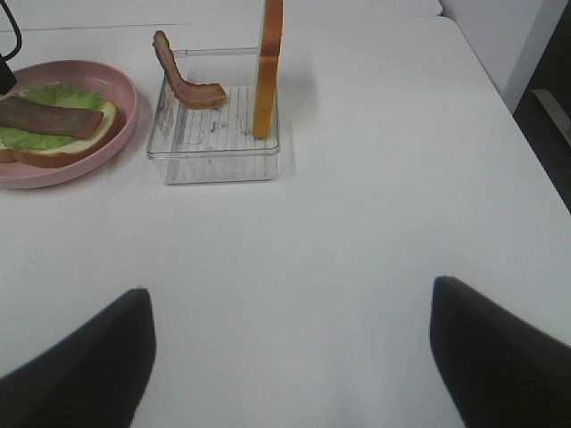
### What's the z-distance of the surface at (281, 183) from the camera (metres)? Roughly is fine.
~0.47 metres

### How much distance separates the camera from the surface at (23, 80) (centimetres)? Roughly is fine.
~56 centimetres

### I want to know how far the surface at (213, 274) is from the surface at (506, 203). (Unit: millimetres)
~296 millimetres

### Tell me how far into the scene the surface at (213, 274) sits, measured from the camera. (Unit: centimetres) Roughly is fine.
~40 centimetres

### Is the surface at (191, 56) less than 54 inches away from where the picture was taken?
Yes

